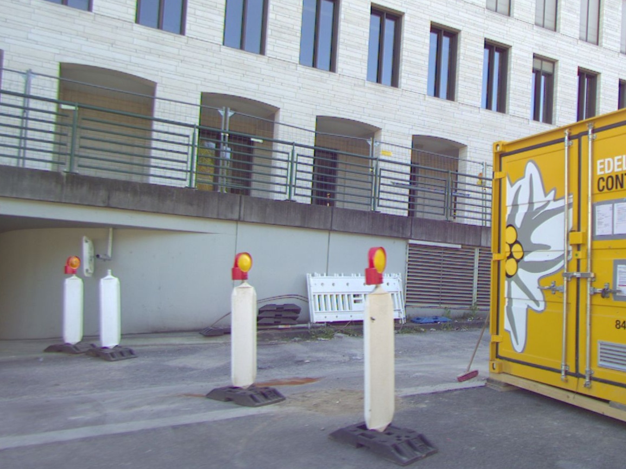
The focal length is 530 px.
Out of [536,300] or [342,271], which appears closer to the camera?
[536,300]

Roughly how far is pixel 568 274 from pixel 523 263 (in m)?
0.62

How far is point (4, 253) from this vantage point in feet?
37.5

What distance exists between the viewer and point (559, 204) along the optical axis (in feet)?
17.1

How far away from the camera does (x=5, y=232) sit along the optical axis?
449 inches

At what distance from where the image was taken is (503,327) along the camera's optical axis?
19.4 feet

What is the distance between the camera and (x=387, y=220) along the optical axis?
11.9 metres

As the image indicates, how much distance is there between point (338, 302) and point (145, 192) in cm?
427

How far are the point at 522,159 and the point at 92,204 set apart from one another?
24.1 ft

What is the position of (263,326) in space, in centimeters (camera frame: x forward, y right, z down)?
(1044, -93, 172)

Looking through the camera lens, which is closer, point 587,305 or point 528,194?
point 587,305

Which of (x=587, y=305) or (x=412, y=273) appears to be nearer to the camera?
(x=587, y=305)

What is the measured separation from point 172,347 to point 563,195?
662cm

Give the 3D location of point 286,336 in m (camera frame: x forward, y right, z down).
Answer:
(9.98, -0.47, 1.83)

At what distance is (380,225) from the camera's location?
39.0ft

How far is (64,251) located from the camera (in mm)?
10529

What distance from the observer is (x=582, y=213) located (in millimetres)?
4948

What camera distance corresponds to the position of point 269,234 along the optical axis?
11000 mm

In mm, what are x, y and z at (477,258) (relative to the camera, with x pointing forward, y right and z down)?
(13009, 4122, 569)

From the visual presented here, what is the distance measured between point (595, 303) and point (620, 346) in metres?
0.46

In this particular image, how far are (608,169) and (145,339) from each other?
7.84 meters

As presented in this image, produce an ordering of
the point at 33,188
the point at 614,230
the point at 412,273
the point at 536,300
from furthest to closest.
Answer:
the point at 412,273, the point at 33,188, the point at 536,300, the point at 614,230

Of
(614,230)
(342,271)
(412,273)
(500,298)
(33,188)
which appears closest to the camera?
(614,230)
